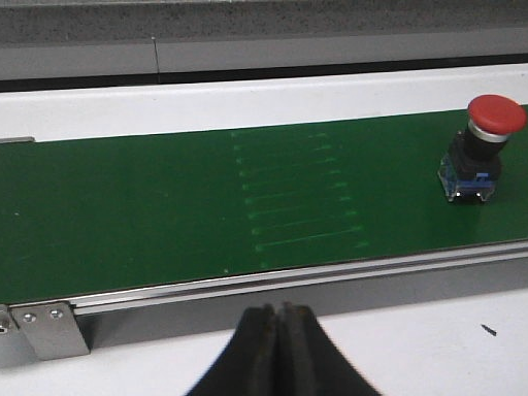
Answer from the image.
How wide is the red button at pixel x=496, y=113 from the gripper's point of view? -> 3.5 centimetres
